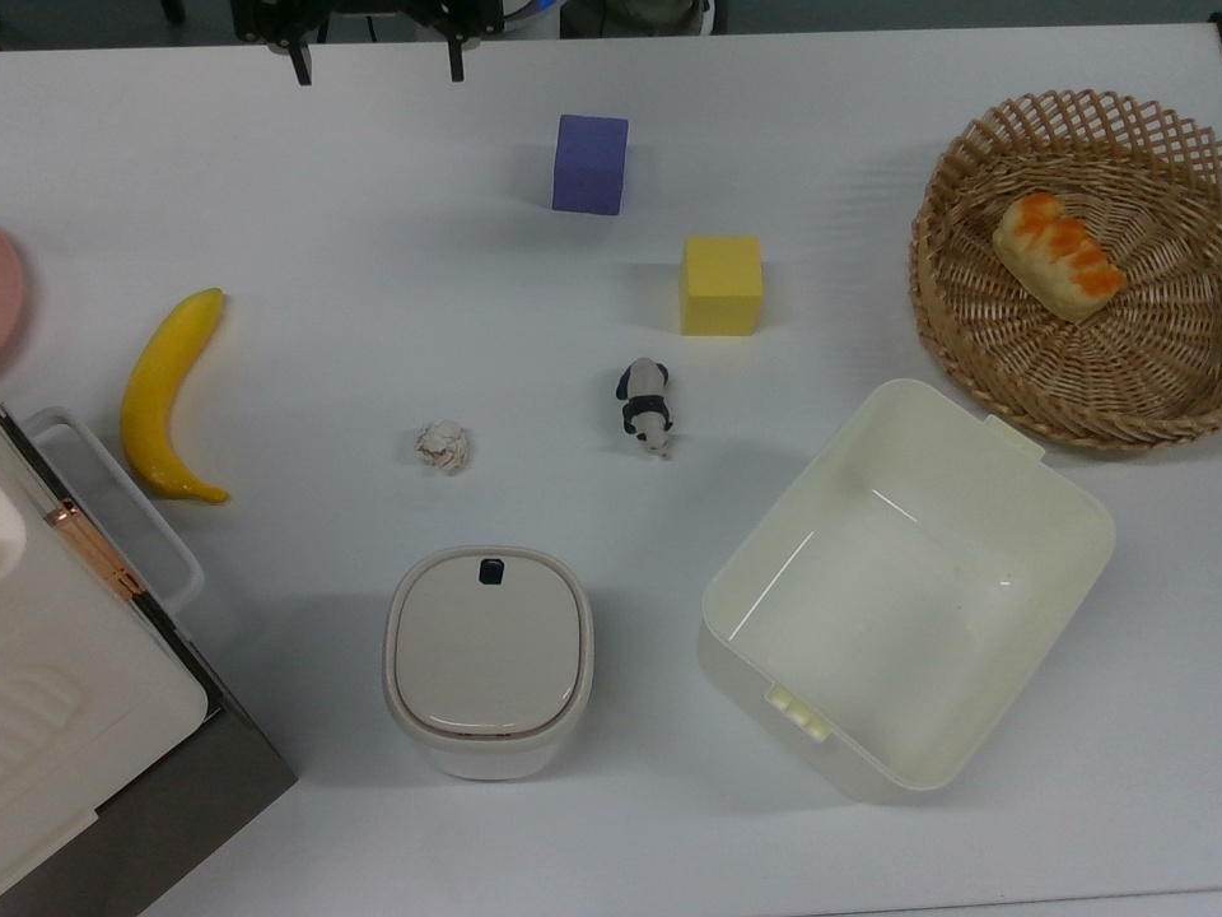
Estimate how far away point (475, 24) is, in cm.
66.0
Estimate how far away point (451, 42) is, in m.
0.666
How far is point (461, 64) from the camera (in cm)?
69.1
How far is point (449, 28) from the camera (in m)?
0.653
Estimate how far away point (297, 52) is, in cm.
66.6
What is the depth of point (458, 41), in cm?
66.3
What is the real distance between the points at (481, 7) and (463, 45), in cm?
4.1
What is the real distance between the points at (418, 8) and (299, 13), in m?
0.065
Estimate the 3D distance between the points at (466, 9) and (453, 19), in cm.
1.3
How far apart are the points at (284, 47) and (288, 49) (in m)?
0.008
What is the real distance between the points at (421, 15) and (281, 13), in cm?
8.5
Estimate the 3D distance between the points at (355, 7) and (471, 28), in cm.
6.9
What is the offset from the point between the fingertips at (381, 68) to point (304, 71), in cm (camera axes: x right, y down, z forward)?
-4.3, 0.8, -1.7
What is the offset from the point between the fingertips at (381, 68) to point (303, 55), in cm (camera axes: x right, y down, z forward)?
-4.3, -0.1, -1.9
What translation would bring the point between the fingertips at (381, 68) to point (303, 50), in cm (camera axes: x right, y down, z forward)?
-4.4, -0.5, -1.8
